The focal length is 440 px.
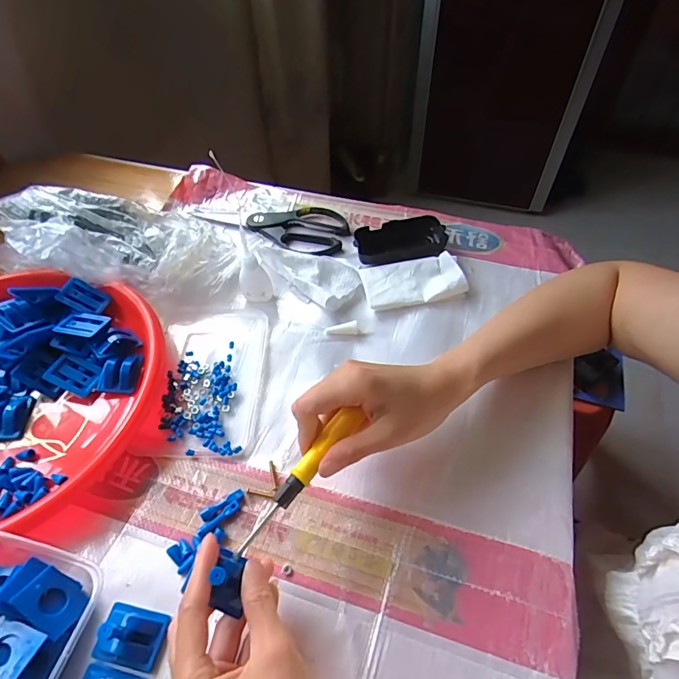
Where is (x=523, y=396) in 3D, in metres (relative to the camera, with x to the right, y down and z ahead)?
(0.174, 0.054, 0.415)

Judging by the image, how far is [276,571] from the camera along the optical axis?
0.333 m

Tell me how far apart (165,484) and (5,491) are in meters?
0.131

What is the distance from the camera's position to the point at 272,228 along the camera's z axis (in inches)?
22.52

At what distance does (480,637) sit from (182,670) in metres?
0.197

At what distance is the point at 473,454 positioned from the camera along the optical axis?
394mm

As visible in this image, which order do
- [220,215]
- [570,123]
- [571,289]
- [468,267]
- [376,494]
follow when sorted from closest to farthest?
[376,494] < [571,289] < [468,267] < [220,215] < [570,123]

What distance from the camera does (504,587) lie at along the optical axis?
0.322 m

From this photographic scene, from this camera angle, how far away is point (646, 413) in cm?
132.4

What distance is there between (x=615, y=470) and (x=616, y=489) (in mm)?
55

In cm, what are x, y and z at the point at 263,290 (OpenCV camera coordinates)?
(-8.6, -5.5, 49.7)

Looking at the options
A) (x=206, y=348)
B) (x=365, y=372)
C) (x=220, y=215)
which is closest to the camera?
(x=365, y=372)

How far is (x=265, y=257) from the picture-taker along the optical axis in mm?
534

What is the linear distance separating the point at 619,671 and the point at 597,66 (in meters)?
2.262

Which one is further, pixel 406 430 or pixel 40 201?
pixel 40 201

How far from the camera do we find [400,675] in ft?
0.963

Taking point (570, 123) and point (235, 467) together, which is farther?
point (570, 123)

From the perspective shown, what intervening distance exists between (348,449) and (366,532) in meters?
0.083

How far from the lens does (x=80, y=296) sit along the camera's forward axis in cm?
46.9

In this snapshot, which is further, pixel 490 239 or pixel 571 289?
pixel 490 239

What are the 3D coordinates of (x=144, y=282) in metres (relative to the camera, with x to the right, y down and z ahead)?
(-0.216, -0.063, 0.485)

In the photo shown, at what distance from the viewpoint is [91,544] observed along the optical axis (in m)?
0.351

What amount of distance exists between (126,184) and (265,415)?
48.0cm
